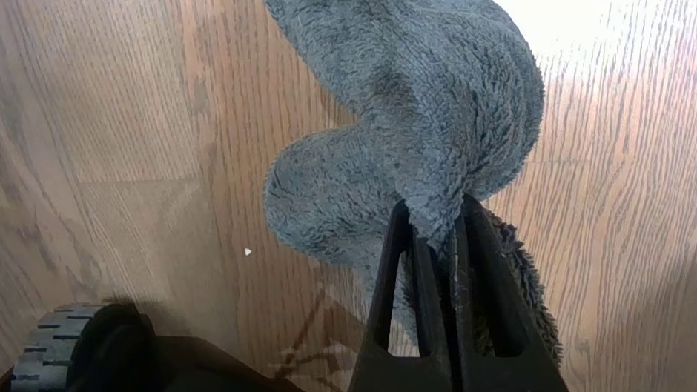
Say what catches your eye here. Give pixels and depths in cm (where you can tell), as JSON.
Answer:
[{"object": "dark grey-teal cloth", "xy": [411, 105]}, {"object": "floor", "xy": [662, 179], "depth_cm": 44.8}]

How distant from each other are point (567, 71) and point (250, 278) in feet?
1.245

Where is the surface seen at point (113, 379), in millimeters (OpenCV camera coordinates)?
(-231, 181, 476)

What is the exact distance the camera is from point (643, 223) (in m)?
0.465

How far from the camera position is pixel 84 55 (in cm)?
45.4

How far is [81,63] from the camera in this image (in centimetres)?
45.7

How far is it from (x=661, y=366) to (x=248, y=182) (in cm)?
52.9

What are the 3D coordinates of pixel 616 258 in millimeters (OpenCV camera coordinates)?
(287, 67, 481)

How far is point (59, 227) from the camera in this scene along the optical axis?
20.45 inches

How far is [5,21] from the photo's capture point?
450 millimetres

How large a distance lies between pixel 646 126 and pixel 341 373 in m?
0.422

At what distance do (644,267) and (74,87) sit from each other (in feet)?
1.968

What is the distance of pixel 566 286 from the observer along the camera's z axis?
496 mm

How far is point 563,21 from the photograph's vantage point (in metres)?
0.407

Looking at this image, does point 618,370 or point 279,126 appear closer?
point 279,126

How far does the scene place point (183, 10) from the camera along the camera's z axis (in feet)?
1.415

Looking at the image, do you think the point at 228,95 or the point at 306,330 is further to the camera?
the point at 306,330
